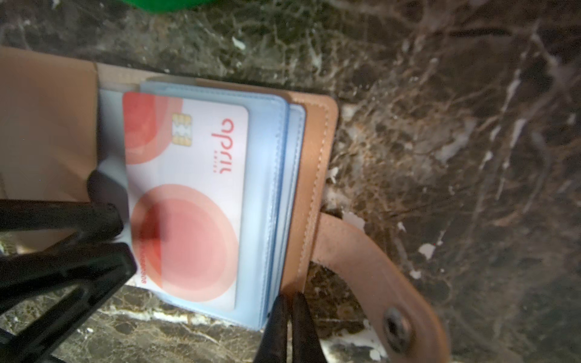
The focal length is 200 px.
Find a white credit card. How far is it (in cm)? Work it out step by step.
Position in the image: (184, 136)
Endpoints: (172, 295), (186, 99)
Apparent span = sqrt((186 - 172)^2 + (295 - 99)^2) = 196 px
Physical span: about 8.2 cm
Distance from the camera = focal length * physical span / apparent span = 200 * 8.2 / 196 = 8.4 cm
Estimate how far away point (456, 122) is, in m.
0.070
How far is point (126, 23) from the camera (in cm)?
8.8
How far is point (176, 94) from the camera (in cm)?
7.5
